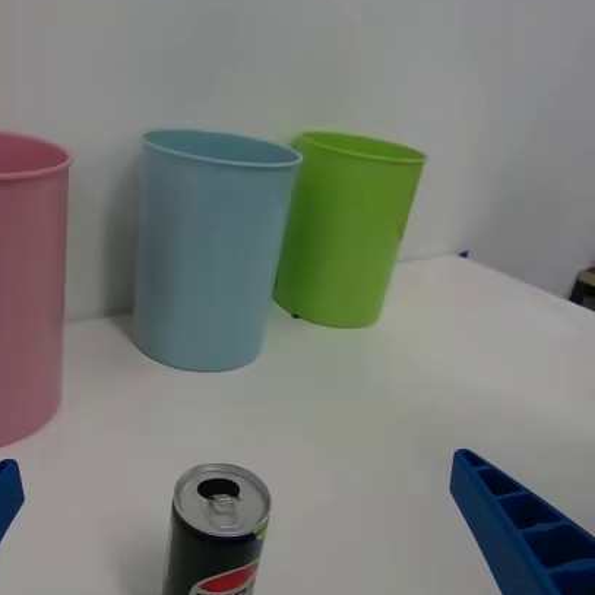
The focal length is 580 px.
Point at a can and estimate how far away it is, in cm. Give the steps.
Location: (218, 529)
Endpoints: (167, 556), (256, 570)
Size in pixels = √((256 − 167)² + (570 − 556)²) = 90 px
Physical size ≈ 4.8 cm
Depth = focal length × physical size / size in pixels = 580 × 4.8 / 90 = 30.9 cm
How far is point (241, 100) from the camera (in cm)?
67.4
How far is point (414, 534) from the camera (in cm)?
43.5
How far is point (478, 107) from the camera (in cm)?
93.7
